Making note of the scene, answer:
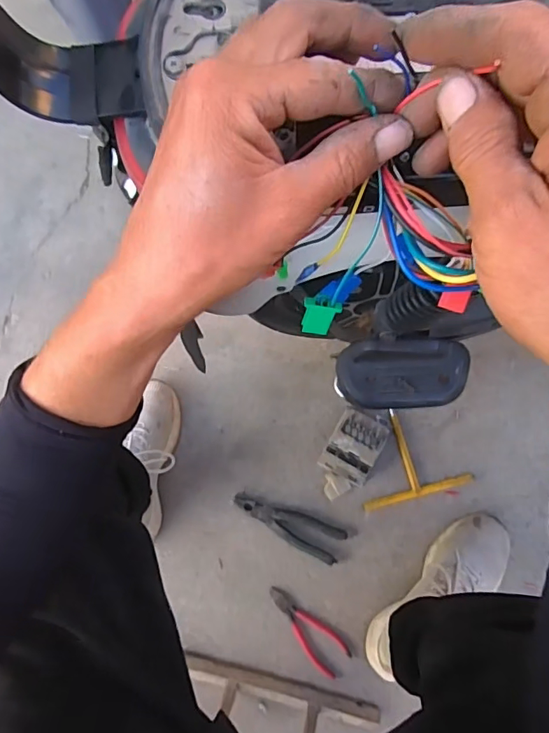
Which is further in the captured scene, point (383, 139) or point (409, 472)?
point (409, 472)

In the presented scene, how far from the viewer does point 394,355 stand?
566 millimetres

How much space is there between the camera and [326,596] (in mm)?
758

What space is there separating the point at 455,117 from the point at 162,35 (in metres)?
0.192

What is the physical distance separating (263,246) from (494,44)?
0.330 ft

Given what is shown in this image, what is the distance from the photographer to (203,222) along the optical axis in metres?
0.183

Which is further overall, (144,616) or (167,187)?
(144,616)

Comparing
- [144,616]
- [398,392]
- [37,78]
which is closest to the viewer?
[37,78]

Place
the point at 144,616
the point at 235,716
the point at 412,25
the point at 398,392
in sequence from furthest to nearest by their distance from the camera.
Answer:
the point at 235,716 > the point at 398,392 > the point at 144,616 > the point at 412,25

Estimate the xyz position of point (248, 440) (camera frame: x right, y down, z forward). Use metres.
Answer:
(-0.045, 0.125, 0.824)

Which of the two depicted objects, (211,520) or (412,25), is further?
(211,520)

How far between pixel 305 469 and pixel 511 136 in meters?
0.690

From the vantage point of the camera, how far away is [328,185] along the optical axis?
0.193 metres

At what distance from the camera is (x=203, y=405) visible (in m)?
0.842

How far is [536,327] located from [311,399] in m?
0.679

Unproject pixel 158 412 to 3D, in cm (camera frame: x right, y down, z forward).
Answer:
(-19.0, 7.6, 79.7)

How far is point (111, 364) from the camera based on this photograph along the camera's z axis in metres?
0.216

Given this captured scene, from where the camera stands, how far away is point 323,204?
19.6cm

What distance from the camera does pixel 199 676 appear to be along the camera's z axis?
28.70 inches

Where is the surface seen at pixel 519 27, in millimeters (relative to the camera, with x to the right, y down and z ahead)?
(75, -104, 149)

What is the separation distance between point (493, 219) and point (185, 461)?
2.374ft

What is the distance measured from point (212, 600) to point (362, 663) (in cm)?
24.7

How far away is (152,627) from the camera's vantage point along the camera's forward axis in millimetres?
439
